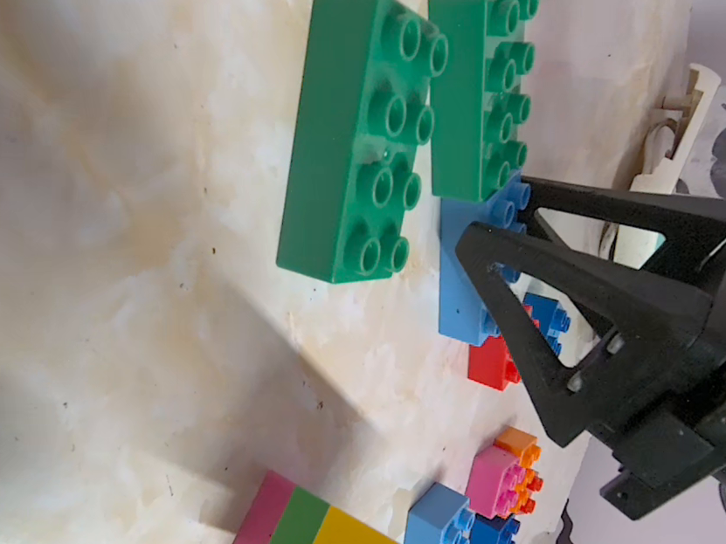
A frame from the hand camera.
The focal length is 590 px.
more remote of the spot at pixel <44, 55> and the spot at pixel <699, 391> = spot at pixel <699, 391>
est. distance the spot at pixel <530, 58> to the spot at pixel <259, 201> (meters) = 0.117
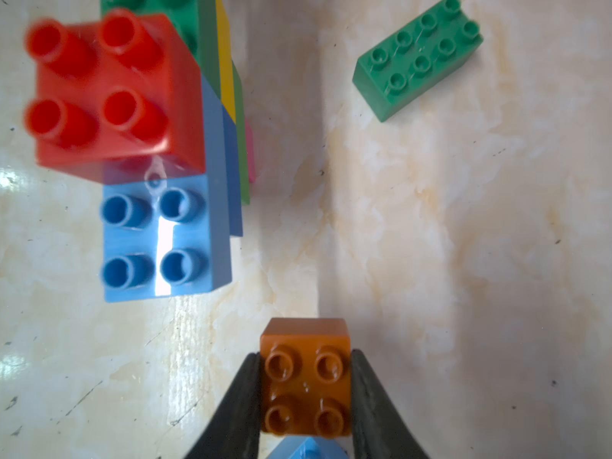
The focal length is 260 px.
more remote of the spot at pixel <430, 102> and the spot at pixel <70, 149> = spot at pixel <430, 102>
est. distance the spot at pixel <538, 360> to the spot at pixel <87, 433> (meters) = 0.250
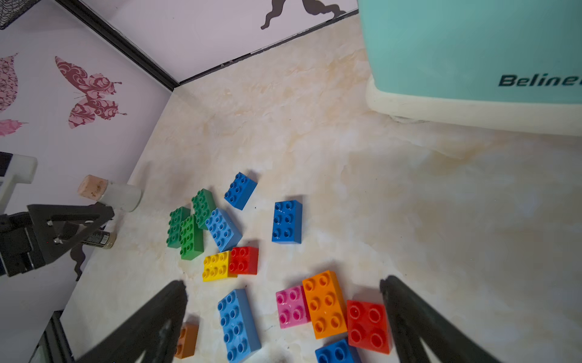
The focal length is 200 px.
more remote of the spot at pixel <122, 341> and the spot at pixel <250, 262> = spot at pixel <250, 262>
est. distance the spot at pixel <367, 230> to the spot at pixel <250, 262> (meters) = 0.153
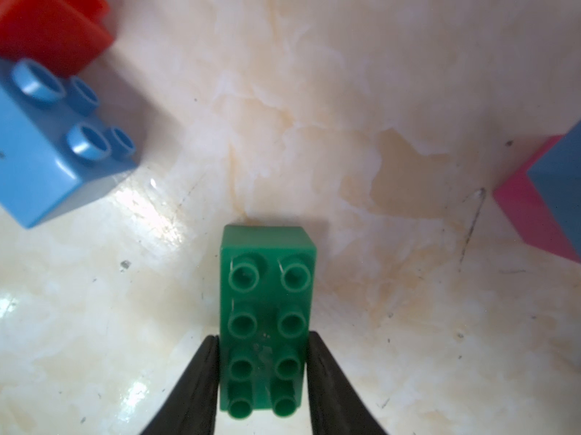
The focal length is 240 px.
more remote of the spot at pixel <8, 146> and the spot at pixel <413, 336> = spot at pixel <413, 336>
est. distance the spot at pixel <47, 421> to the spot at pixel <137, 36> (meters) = 0.153
